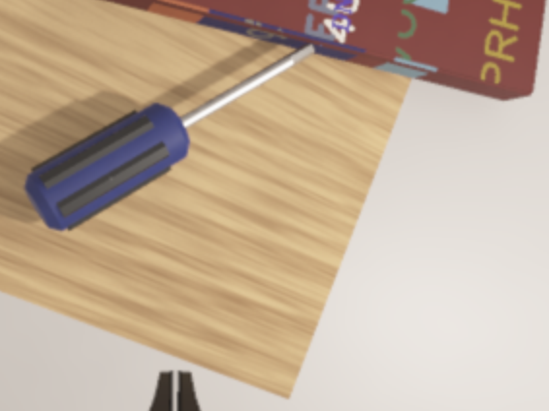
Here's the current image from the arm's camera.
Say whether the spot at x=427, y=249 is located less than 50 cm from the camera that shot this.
Yes
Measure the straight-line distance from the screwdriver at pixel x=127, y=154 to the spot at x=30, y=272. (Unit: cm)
Around 5.3 cm
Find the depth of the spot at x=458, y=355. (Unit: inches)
Around 11.7 in
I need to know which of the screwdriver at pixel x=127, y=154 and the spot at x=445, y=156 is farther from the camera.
The spot at x=445, y=156
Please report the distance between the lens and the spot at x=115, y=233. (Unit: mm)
Around 238 mm
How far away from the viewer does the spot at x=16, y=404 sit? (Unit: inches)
Around 8.8 in
